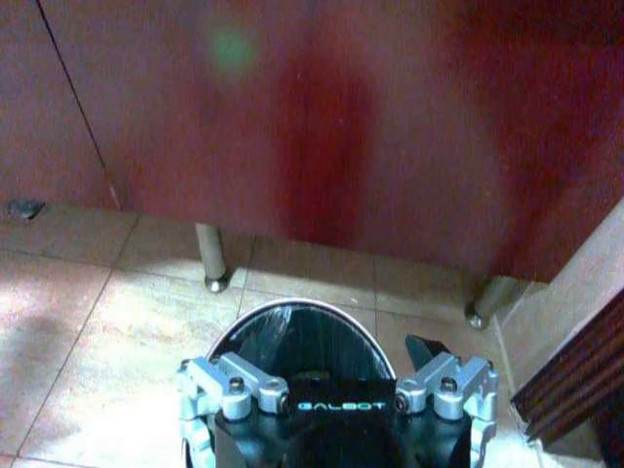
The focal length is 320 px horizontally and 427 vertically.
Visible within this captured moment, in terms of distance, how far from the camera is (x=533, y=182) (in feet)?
1.480

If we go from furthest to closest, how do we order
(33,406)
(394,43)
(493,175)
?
(33,406)
(493,175)
(394,43)

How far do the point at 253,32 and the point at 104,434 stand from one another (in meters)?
0.553

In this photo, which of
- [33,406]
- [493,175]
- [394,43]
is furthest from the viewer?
[33,406]

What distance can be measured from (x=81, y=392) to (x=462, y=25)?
74.5cm

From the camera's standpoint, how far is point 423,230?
51.8 centimetres

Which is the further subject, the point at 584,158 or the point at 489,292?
the point at 489,292

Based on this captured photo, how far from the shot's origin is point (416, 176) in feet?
1.519

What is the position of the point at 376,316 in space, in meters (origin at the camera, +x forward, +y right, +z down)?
(0.719, 0.141, 0.127)

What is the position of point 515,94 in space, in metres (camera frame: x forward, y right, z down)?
(0.385, 0.246, -0.135)

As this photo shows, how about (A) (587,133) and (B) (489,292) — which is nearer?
(A) (587,133)

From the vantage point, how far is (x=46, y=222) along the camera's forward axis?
2.582ft

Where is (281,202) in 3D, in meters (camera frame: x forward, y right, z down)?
(0.511, -0.053, -0.047)

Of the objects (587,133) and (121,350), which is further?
(121,350)

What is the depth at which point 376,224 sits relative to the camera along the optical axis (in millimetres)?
521

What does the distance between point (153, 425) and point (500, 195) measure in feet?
2.108

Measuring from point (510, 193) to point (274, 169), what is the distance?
35.1 centimetres

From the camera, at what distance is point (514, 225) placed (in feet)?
1.631

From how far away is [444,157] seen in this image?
441 millimetres

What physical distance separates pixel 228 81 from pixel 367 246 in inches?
11.61

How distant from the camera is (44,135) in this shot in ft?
1.559

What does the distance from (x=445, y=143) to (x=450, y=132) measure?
1.4 cm

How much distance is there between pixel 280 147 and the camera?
454mm
